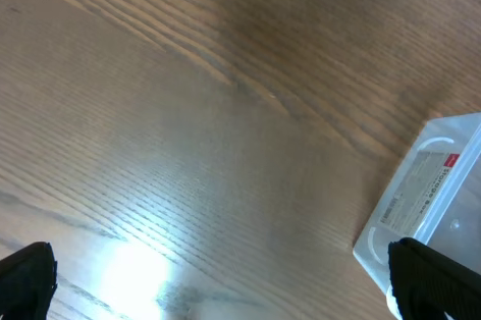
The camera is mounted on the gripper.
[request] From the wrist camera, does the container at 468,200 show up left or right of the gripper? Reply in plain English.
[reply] Compared with the jaws, the container is off to the right.
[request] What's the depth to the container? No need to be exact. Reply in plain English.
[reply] The picture puts the container at a depth of 343 millimetres.
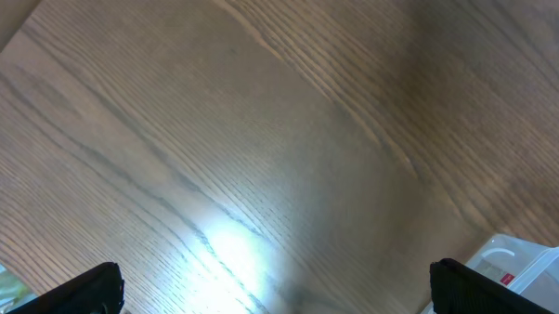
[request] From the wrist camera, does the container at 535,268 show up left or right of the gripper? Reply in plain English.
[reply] Compared with the jaws, the container at 535,268 is off to the right.
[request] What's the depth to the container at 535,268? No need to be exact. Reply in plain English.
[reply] The picture puts the container at 535,268 at a depth of 277 millimetres.
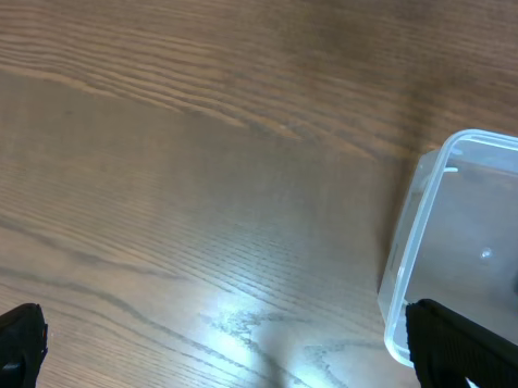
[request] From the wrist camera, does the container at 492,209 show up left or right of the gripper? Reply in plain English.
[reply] Compared with the jaws, the container is off to the right.
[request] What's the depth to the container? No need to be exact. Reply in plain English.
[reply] The picture puts the container at a depth of 343 millimetres.
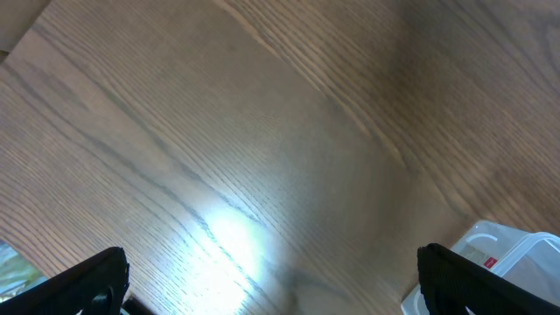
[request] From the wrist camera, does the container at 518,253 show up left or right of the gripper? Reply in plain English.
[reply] Compared with the jaws, the container at 518,253 is off to the right.
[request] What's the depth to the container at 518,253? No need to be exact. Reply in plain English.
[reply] The picture puts the container at 518,253 at a depth of 276 millimetres.
